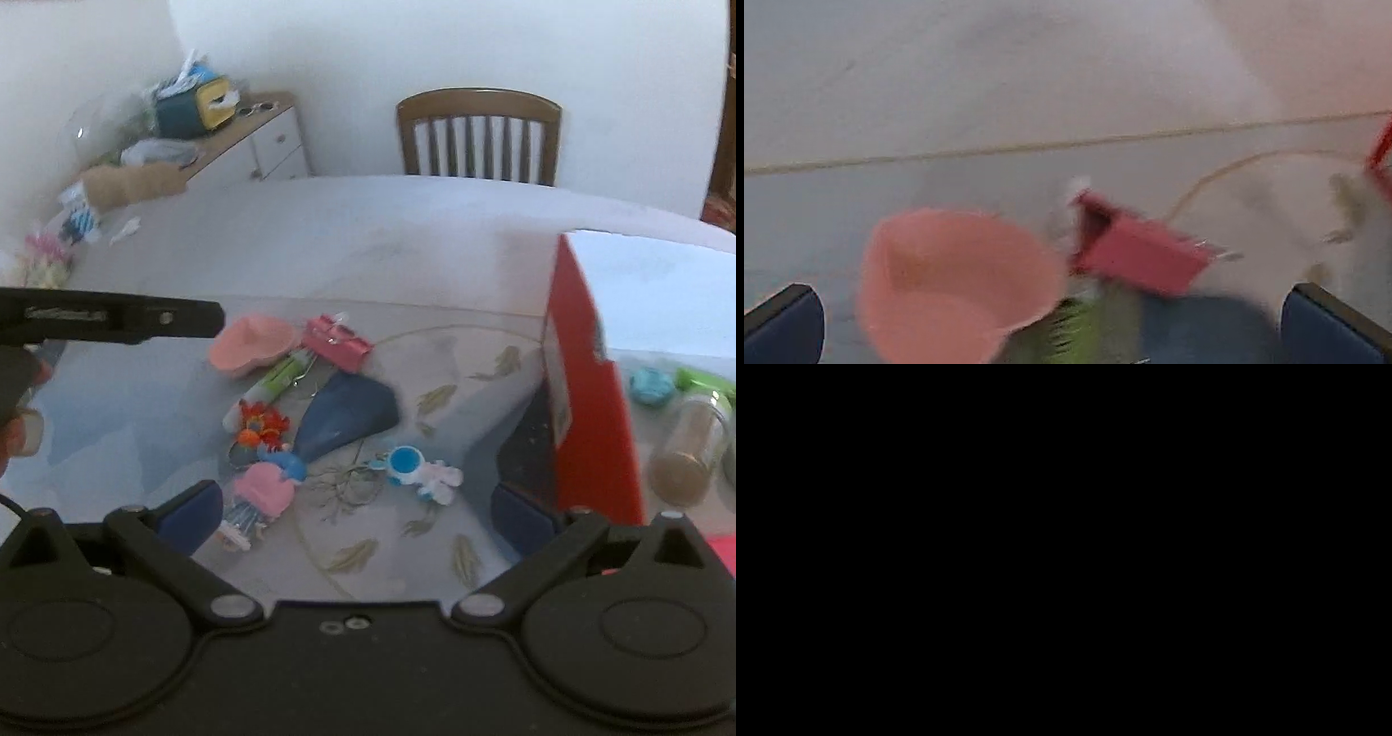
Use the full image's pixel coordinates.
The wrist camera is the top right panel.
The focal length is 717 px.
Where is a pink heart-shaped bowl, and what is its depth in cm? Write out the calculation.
Position in the image: (948, 292)
Edge pixels: (859, 283), (1047, 314)
Size in the image = √((1047 − 859)² + (314 − 283)²) = 191 px
True size ≈ 6.6 cm
Distance from the camera = focal length × true size / size in the image = 717 × 6.6 / 191 = 24.8 cm
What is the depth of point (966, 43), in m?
0.371
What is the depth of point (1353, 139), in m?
0.383
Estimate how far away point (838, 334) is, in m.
0.241
